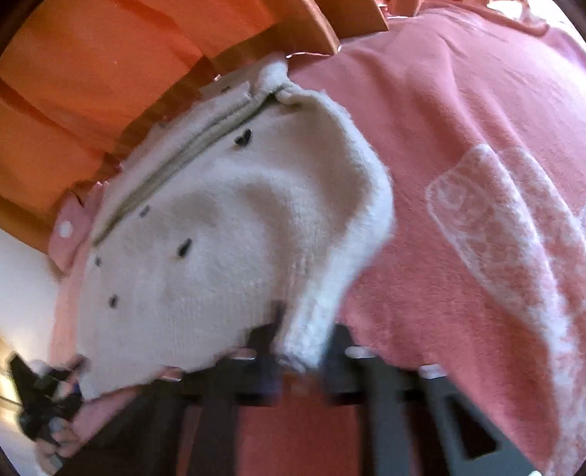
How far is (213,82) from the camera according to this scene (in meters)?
0.379

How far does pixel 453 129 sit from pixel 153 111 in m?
0.550

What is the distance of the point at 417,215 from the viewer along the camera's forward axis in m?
0.140

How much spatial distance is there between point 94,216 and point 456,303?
729 mm

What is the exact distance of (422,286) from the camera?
0.123m

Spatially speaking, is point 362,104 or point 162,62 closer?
point 362,104

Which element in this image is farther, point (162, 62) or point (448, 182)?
point (162, 62)

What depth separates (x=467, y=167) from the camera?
0.434 feet

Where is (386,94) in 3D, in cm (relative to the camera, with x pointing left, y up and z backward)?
(-9.5, 14.7, -19.9)

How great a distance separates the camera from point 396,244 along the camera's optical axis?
0.139 m

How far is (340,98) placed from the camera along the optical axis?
21.9 centimetres

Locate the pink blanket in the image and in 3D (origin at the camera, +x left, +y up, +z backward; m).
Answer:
(488, 222), at (-0.121, 0.011, -0.112)

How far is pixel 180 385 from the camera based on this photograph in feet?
0.205

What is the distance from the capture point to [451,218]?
13.0cm

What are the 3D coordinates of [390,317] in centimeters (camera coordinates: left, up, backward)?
(-5.6, -4.5, -12.4)

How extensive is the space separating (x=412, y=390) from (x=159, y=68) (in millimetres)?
558

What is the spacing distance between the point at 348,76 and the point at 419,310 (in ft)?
0.878

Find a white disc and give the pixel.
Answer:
(67, 231)

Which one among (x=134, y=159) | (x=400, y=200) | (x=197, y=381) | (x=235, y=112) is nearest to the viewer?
(x=197, y=381)
